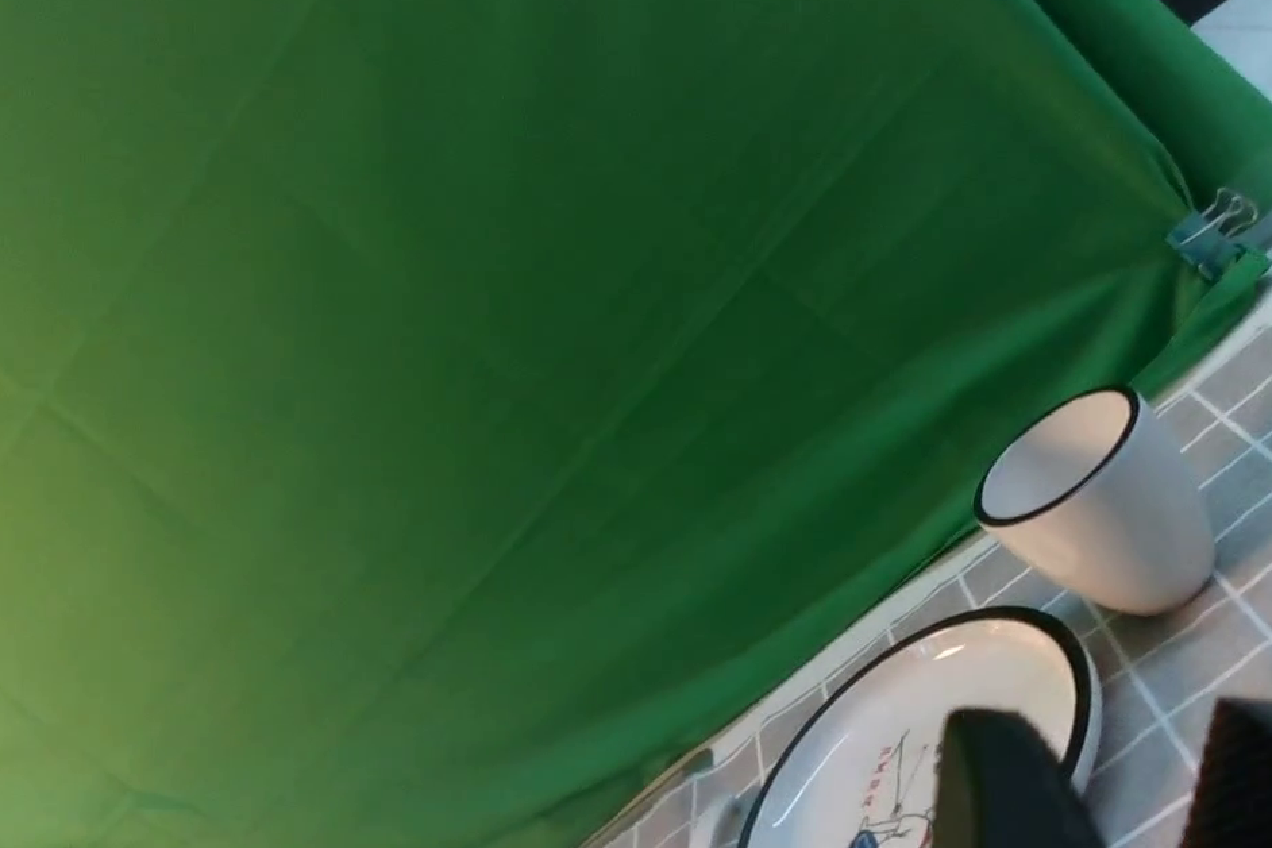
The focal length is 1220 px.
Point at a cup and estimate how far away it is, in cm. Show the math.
Position in the image: (1087, 493)
Edge pixels: (1029, 428), (1195, 595)
Apparent size = √((1195 - 1029)² + (595 - 428)²) = 235 px
Actual size ≈ 9.4 cm
Depth = focal length × actual size / apparent size = 1220 × 9.4 / 235 = 48.8 cm
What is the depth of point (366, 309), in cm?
66.4
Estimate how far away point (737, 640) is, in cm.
71.2
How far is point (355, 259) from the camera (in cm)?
65.4
